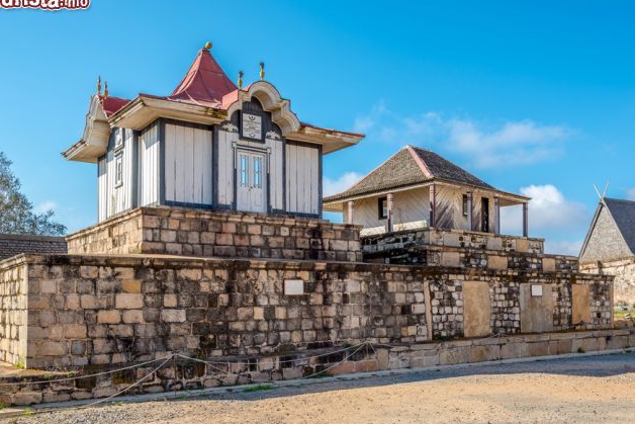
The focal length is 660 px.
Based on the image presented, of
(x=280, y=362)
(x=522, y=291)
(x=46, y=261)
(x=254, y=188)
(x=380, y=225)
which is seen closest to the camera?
(x=46, y=261)

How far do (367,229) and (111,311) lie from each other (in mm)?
13124

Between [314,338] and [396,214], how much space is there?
9999 mm

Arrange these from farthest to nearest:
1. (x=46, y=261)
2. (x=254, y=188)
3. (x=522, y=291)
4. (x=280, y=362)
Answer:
(x=522, y=291), (x=254, y=188), (x=280, y=362), (x=46, y=261)

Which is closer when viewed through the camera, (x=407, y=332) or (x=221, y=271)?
(x=221, y=271)

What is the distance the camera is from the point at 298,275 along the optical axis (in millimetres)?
13049

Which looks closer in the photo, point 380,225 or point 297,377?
point 297,377

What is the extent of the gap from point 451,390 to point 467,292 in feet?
19.6

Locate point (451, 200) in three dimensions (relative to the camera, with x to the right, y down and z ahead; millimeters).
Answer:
(4318, -358, 21483)

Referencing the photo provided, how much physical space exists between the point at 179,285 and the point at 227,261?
98 centimetres

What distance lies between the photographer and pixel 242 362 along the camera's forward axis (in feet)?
38.6

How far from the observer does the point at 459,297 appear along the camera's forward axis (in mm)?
16697

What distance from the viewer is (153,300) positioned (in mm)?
11225

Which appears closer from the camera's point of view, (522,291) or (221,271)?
(221,271)

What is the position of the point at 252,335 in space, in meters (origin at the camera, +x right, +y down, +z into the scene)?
(-1.22, 2.30, 12.33)

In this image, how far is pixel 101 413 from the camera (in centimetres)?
909

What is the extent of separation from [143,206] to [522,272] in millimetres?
11026

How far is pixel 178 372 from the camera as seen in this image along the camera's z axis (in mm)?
11025

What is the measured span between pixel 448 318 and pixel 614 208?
2599 cm

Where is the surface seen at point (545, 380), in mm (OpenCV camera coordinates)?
(4285, 3176, 12541)

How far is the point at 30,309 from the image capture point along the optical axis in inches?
397

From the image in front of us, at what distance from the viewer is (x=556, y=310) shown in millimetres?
20010

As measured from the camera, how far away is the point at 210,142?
14048 mm
